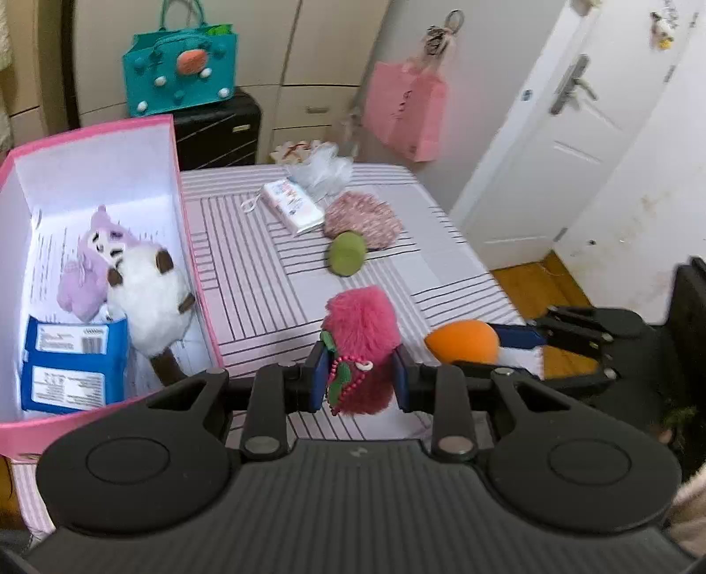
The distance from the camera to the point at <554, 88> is 69 centimeters.
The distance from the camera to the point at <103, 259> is 23 centimeters.
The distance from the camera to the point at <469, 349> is 21 centimeters.
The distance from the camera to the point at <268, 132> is 116 centimeters.
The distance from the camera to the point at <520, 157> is 89 centimeters.
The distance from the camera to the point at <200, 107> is 75 centimeters.
